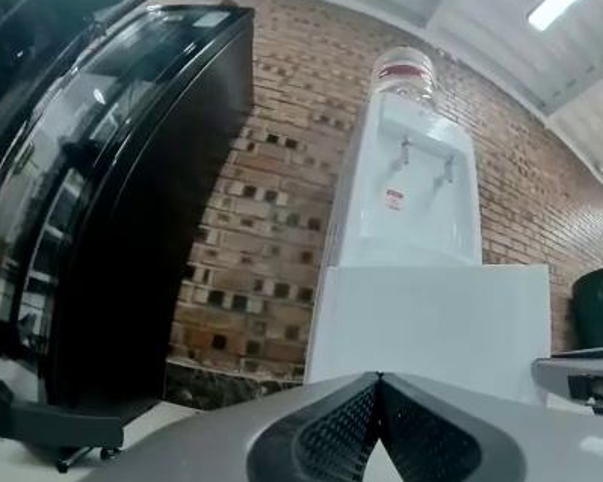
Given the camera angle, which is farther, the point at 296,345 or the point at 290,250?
the point at 290,250

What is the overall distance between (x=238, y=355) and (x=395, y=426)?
2.145 ft

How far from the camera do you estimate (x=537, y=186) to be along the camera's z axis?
100.6 centimetres

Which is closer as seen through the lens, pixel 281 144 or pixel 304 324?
pixel 304 324

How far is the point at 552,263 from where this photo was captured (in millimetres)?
830

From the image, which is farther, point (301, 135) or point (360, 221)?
point (301, 135)

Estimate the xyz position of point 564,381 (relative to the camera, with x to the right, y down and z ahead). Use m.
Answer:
(0.186, 0.104, 0.074)

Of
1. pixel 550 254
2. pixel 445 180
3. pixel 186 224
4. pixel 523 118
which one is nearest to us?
pixel 445 180

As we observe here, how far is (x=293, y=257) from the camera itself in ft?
2.426

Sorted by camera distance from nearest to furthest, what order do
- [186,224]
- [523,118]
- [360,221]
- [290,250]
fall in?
[360,221] → [186,224] → [290,250] → [523,118]

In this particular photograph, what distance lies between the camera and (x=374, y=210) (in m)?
0.404

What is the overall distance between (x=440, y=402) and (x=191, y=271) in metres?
0.751

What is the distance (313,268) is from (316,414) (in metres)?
0.668

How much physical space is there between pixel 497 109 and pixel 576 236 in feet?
3.953

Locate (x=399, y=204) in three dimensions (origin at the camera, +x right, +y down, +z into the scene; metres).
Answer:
(0.186, -0.075, 0.414)

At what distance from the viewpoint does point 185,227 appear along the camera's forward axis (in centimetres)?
63.7

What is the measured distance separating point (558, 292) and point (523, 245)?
0.446 metres

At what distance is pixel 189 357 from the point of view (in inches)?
24.68

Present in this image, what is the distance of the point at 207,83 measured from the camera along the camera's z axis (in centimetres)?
51.1

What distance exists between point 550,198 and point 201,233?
2.079m

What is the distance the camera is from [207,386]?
0.590 metres

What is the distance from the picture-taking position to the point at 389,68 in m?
0.627

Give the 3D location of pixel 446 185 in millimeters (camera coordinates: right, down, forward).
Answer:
(317, -138, 442)
